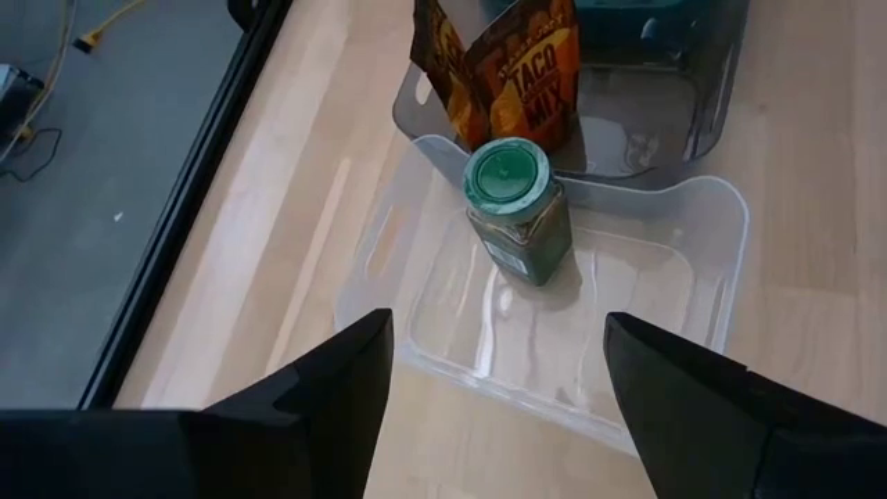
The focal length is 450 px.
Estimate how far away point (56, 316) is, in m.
1.86
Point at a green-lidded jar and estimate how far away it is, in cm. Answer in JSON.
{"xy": [519, 214], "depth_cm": 22.0}
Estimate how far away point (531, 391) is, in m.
0.29
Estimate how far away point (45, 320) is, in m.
1.88
